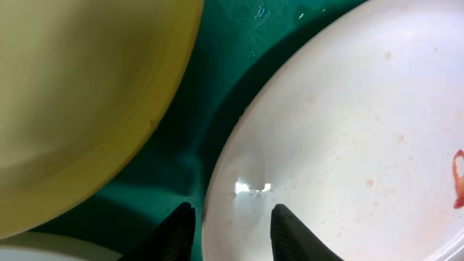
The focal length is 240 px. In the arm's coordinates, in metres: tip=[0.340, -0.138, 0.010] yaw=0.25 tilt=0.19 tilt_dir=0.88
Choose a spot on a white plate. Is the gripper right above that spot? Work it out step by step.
White plate: at (345, 141)
Where the gripper would land: (228, 201)
Offset right in the picture ≈ 0.056 m
Offset up in the picture ≈ 0.023 m
Picture right, in the arm's axes = (cos(yaw), sin(yaw)) = (cos(0.25), sin(0.25)) = (0.969, 0.247)
Picture up, in the arm's axes = (-sin(yaw), cos(yaw)) = (-0.247, 0.969)
Move = offset right · picture right + offset up · picture up = 0.056 · (0.969, 0.247) + 0.023 · (-0.247, 0.969) = (0.049, 0.036) m
New position = tip + move = (0.340, -0.138) + (0.049, 0.036) = (0.389, -0.102) m
Length of the move = √(0.049² + 0.036²) = 0.061 m
Lined up (within 0.02 m)? 0.061 ≥ 0.02, so no
